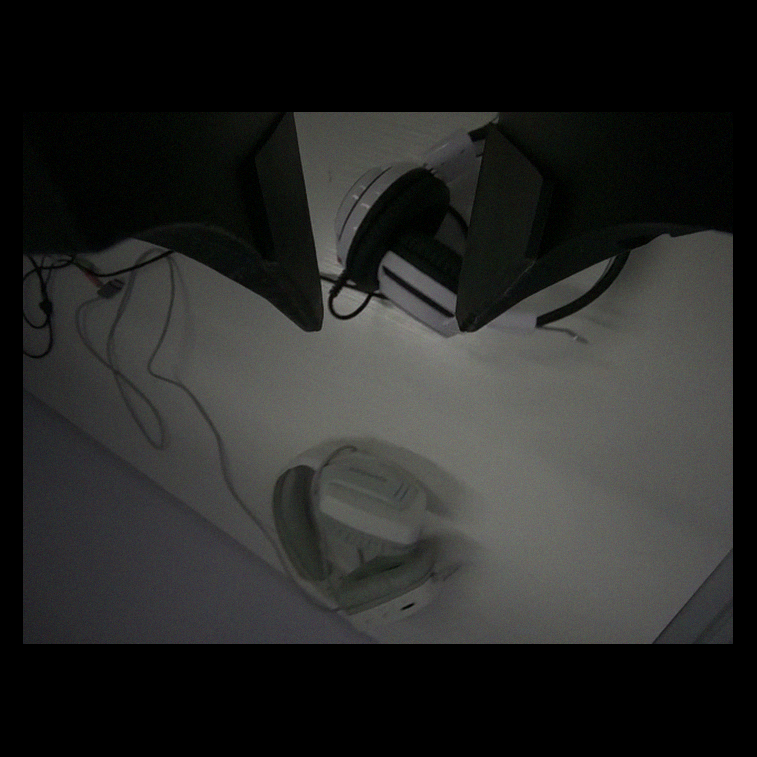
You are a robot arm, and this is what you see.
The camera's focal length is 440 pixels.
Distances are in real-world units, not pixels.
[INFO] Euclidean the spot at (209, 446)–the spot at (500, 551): 16 in
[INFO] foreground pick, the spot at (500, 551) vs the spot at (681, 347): the spot at (681, 347)
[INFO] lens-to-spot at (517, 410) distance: 15 in
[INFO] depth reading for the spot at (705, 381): 12 in
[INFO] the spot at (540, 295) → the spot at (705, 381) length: 5 in
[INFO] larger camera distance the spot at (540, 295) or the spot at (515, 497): the spot at (515, 497)
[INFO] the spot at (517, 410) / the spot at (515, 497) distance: 3 in
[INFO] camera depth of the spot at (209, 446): 23 in
